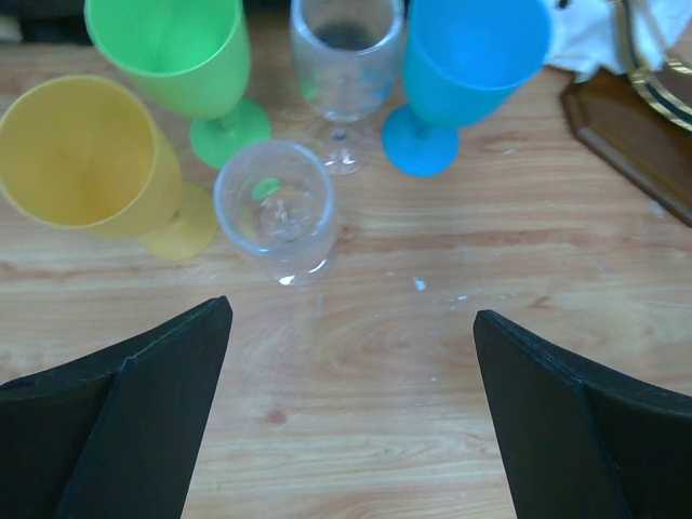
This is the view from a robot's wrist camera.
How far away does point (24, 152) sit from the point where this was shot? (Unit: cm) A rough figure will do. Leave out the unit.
23
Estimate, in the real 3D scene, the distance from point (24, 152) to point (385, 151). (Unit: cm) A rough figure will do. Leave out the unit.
28
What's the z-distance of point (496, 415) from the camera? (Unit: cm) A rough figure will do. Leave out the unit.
13
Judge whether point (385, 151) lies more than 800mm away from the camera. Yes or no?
no
